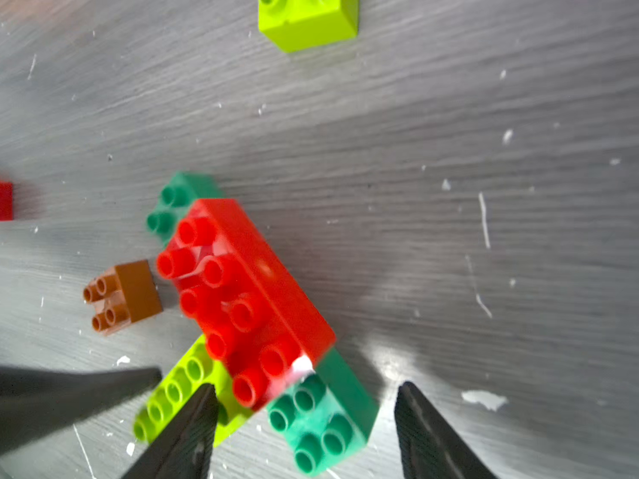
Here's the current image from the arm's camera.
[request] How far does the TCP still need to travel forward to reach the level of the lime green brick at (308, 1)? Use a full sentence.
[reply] The fingertips would come level with the lime green brick at (308, 1) after a forward move of 0.052 meters.
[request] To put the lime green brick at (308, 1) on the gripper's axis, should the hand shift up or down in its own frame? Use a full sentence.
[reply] In gripper coordinates, the vertical direction toward the lime green brick at (308, 1) is up.
